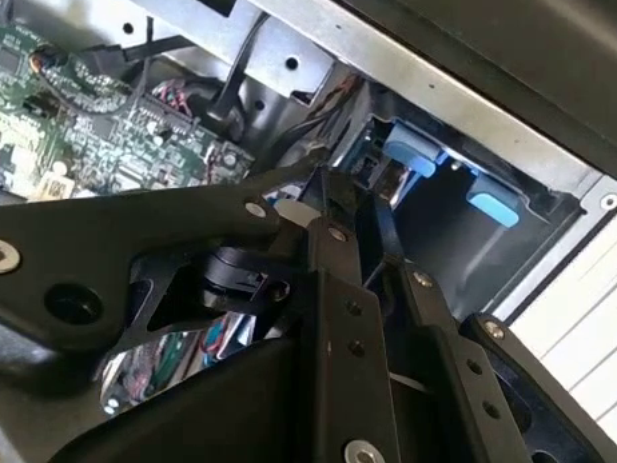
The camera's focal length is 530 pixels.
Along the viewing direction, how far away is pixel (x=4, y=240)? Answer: 7.2 cm
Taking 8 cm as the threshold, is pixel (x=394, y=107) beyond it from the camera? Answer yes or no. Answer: yes
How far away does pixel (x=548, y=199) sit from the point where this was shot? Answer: 16.2 cm
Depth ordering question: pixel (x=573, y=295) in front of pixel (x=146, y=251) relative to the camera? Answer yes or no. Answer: no
